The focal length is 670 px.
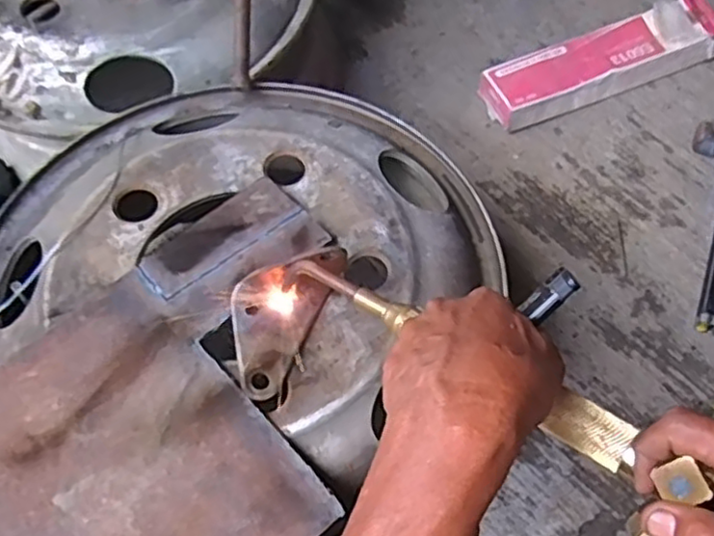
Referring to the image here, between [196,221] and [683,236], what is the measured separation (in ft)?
1.826

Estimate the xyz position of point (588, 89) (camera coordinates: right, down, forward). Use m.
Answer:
(0.304, -0.232, 0.852)

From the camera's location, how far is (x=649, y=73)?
87.2cm

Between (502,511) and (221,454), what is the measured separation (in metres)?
0.309

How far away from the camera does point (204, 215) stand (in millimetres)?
572

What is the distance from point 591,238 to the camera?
778mm

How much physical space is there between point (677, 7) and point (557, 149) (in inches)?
10.88

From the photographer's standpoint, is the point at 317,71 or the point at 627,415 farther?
the point at 317,71

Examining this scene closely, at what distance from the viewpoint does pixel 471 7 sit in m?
0.985

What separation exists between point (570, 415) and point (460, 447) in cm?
11.6

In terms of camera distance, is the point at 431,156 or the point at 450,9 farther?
the point at 450,9

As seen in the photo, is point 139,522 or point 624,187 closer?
point 139,522

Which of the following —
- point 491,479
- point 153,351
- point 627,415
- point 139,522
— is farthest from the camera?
point 627,415

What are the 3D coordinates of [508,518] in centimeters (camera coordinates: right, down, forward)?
(15.3, 25.2, 63.8)

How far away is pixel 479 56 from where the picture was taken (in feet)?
3.071

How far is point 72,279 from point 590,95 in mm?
645

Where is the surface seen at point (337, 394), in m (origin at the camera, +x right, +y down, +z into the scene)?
(-0.011, 0.094, 0.497)

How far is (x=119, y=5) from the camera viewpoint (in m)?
0.729

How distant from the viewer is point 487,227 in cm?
60.2

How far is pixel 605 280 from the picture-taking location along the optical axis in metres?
0.748

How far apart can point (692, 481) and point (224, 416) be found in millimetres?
323

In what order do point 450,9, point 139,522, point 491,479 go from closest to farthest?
point 491,479 < point 139,522 < point 450,9

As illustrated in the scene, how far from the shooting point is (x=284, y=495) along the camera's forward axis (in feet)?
1.516
